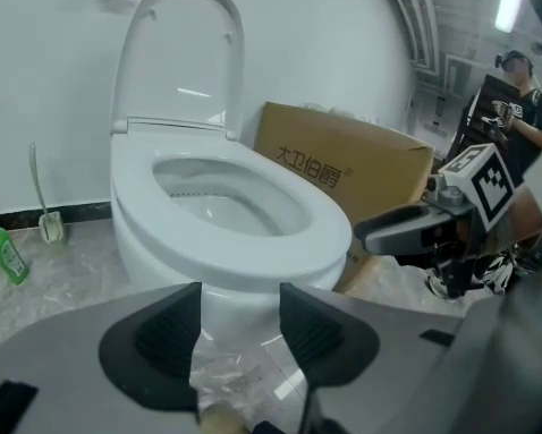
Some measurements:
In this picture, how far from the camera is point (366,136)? Around 53.0 centimeters
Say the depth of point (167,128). Around 36.8 centimeters
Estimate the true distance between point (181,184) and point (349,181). Around 55.7 centimeters
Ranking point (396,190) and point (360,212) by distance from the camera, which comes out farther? Point (360,212)
